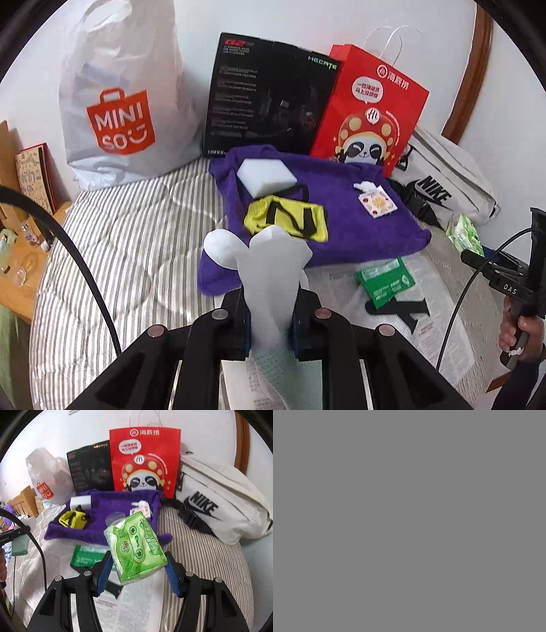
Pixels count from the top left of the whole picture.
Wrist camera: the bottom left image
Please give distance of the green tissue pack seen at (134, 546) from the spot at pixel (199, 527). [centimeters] My estimate is 24.6 cm.
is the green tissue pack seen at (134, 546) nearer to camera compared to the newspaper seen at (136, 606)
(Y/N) Y
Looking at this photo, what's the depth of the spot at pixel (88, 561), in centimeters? About 20.4 cm from the camera.
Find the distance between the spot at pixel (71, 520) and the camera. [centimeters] About 28.2 cm from the camera.
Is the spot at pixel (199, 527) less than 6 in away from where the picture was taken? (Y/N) N
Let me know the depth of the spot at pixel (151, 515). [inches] The depth is 11.7 in.
